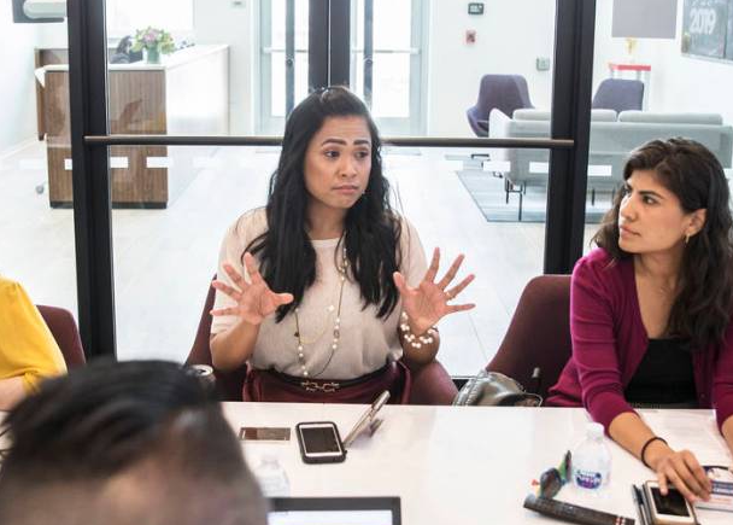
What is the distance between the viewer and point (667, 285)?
2.55m

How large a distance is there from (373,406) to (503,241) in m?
1.96

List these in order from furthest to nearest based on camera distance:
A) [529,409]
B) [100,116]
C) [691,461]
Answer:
1. [100,116]
2. [529,409]
3. [691,461]

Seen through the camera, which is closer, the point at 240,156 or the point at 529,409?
the point at 529,409

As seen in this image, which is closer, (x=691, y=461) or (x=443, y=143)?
(x=691, y=461)

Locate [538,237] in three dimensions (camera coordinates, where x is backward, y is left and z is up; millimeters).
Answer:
(-3941, -614, 89)

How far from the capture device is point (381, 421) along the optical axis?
2.28m

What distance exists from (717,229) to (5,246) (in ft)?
9.01

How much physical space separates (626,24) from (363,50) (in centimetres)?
89

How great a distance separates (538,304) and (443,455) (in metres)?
0.81

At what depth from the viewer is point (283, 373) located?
274 cm

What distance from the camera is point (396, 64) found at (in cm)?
389

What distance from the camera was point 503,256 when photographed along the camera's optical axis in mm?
4107

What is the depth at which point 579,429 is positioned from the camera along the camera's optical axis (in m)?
2.29

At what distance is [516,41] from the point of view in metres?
3.81

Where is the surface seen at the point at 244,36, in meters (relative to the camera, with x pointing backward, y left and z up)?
(-3.90, 0.44, 0.81)

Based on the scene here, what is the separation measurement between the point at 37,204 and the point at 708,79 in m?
2.47

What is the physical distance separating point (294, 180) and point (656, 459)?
3.80ft

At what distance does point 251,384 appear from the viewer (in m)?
2.69

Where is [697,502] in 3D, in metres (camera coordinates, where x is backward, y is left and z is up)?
(-1.94, -0.59, -0.43)

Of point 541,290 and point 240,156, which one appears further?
point 240,156

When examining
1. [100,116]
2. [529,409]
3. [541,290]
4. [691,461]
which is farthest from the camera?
[100,116]

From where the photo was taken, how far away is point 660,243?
248 centimetres
